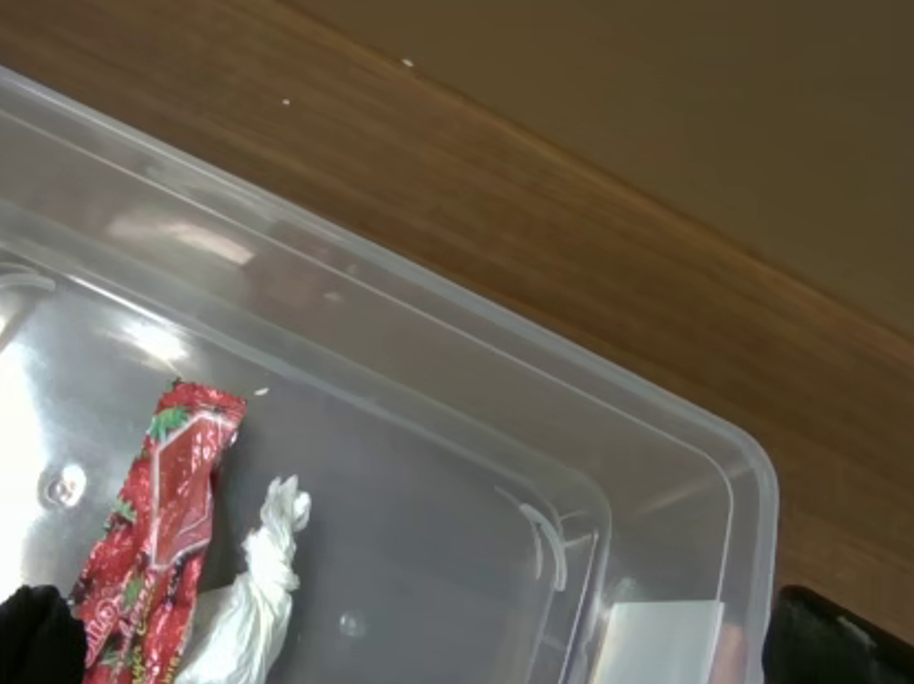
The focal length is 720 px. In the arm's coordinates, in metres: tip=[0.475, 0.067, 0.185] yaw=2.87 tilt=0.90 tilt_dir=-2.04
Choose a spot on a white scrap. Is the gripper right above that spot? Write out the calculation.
White scrap: at (248, 614)
Going straight down, the gripper lands at: (301, 669)
Gap right in the image ≈ -0.021 m
Gap up in the image ≈ 0.017 m
Image right, in the arm's axes = (cos(yaw), sin(yaw)) = (cos(2.87), sin(2.87)) = (-0.963, 0.268)
Image up, in the arm's axes = (-sin(yaw), cos(yaw)) = (-0.268, -0.963)
Move = gap right × image right + gap up × image up = -0.021 × (-0.963, 0.268) + 0.017 × (-0.268, -0.963) = (0.016, -0.022) m
New position = tip + move = (0.475, 0.067) + (0.016, -0.022) = (0.491, 0.045) m
Length of the move = √(0.016² + (-0.022)²) = 0.027 m
Lined up (within 0.02 m)? 0.027 ≥ 0.02, so no
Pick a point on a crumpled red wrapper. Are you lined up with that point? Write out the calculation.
Crumpled red wrapper: at (149, 559)
Going straight down, the gripper lands at: (301, 669)
Gap right in the image ≈ -0.056 m
Gap up in the image ≈ 0.033 m
Image right, in the arm's axes = (cos(yaw), sin(yaw)) = (cos(2.87), sin(2.87)) = (-0.963, 0.268)
Image up, in the arm's axes = (-sin(yaw), cos(yaw)) = (-0.268, -0.963)
Move = gap right × image right + gap up × image up = -0.056 × (-0.963, 0.268) + 0.033 × (-0.268, -0.963) = (0.045, -0.047) m
New position = tip + move = (0.475, 0.067) + (0.045, -0.047) = (0.520, 0.020) m
Length of the move = √(0.045² + (-0.047)²) = 0.065 m
Lined up (within 0.02 m)? 0.065 ≥ 0.02, so no
